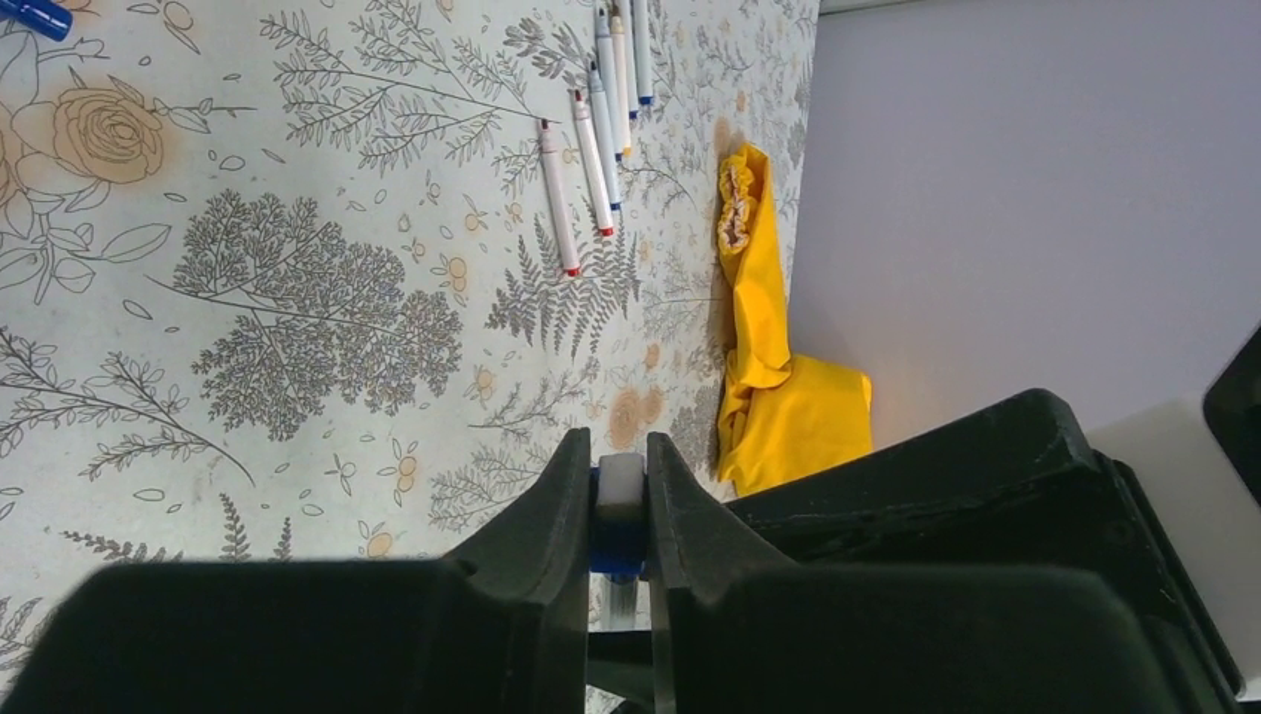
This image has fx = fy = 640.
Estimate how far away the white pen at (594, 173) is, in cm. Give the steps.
Actual size ≈ 8.6 cm
Edge pixels: (576, 91), (608, 236)
Size in pixels = sqrt((608 - 576)^2 + (236 - 91)^2) = 148 px
Distance = focal length * actual size / size in pixels = 640 * 8.6 / 148 = 37.2 cm
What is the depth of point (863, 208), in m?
0.786
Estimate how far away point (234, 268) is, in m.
0.218
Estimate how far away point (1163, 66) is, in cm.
63.4
